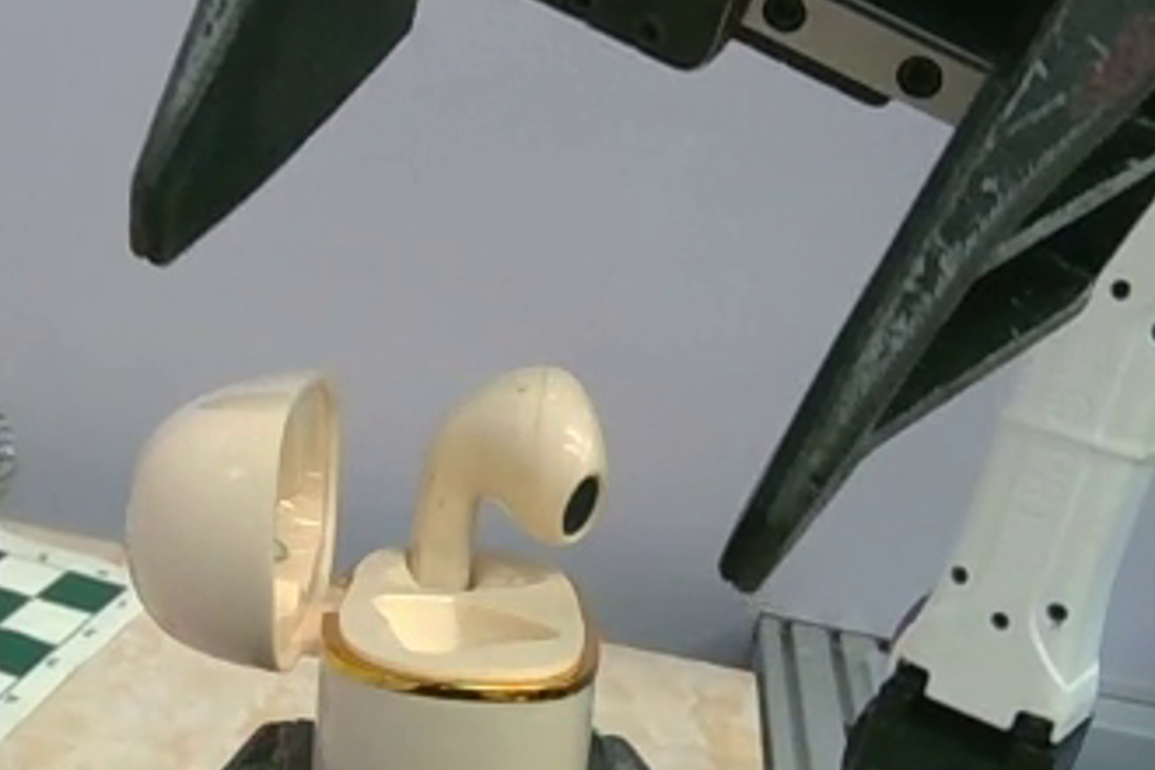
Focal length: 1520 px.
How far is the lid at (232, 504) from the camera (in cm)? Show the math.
Physical span: about 2.1 cm
Edges: (232, 386), (232, 659)
Span in pixels = 659 - 386 = 273 px
Distance from the camera = focal length * physical span / span in pixels = 1520 * 2.1 / 273 = 11.7 cm
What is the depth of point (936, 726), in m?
0.560
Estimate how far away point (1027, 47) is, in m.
0.143
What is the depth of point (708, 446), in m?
0.876
